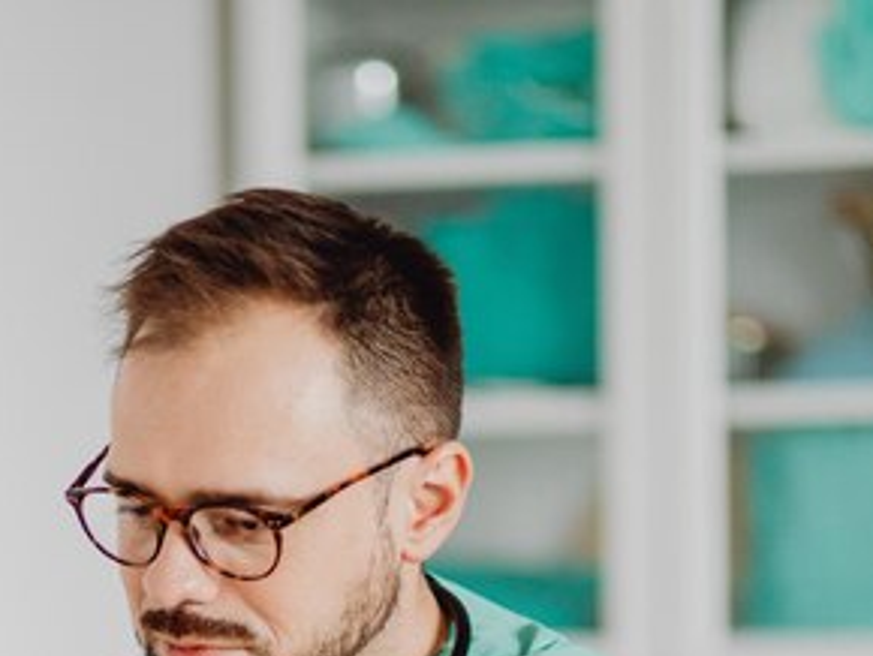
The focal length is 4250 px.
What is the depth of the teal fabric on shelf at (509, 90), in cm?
472.2
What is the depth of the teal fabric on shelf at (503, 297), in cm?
473.6
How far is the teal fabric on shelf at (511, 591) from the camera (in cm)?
475.2
